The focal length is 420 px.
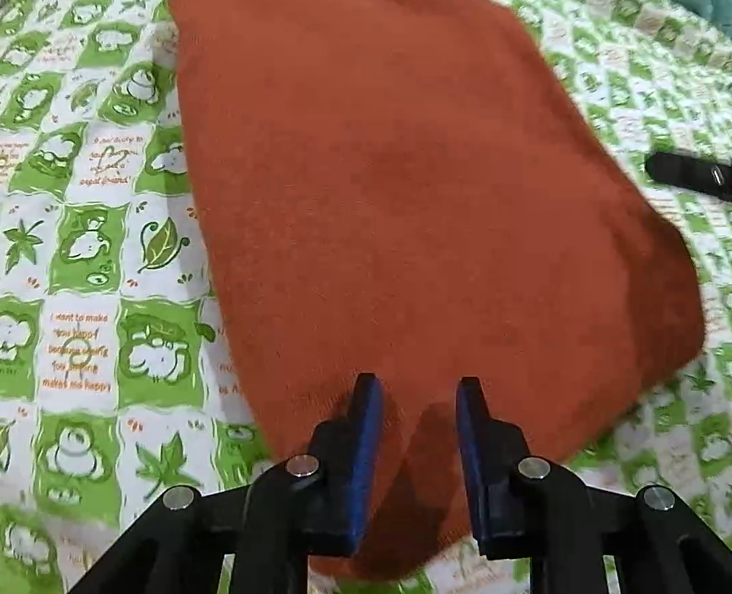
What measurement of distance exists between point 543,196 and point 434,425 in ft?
0.395

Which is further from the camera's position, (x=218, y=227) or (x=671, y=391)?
(x=671, y=391)

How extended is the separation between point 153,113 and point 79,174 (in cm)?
5.1

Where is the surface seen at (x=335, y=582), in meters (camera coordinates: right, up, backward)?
(-0.015, -0.110, -0.134)

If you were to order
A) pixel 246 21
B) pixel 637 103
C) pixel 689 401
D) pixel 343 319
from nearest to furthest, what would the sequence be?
pixel 343 319 < pixel 246 21 < pixel 689 401 < pixel 637 103

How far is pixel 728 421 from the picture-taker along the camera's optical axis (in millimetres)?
203

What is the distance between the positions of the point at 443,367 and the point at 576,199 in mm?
118

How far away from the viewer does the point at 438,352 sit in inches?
5.61

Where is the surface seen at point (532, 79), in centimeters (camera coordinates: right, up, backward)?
(9.7, 13.2, -21.1)

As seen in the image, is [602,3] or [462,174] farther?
[602,3]

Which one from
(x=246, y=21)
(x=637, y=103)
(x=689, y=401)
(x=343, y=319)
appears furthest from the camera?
(x=637, y=103)

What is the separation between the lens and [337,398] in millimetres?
130

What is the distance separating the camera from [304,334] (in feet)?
0.441

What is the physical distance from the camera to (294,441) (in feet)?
0.408

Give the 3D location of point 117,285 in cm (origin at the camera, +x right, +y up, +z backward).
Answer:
(-10.8, 0.4, -15.7)

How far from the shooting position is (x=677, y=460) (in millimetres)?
196

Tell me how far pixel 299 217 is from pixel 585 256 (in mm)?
130

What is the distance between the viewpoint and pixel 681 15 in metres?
0.324

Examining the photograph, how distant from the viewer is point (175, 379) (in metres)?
0.150

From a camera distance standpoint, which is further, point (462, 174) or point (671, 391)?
point (671, 391)

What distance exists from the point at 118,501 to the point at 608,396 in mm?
207

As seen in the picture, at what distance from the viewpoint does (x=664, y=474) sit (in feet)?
0.619

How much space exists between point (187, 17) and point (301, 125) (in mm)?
99
